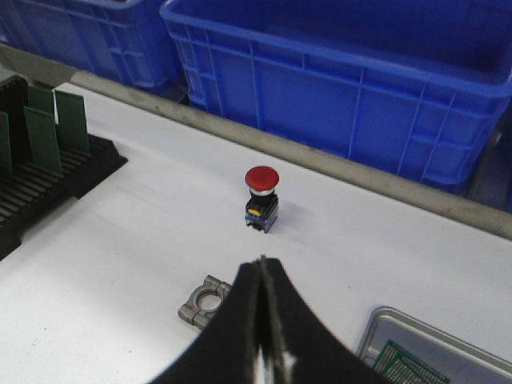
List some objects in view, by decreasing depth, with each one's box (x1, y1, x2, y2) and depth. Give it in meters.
- blue plastic bin: [0, 0, 182, 94], 0.590 m
- red push button: [245, 166, 279, 191], 0.439 m
- blue plastic bin: [161, 0, 512, 185], 0.407 m
- gray metal bracket: [178, 275, 231, 330], 0.393 m
- gray plastic tray: [358, 307, 512, 384], 0.364 m
- green circuit board: [374, 340, 450, 384], 0.362 m

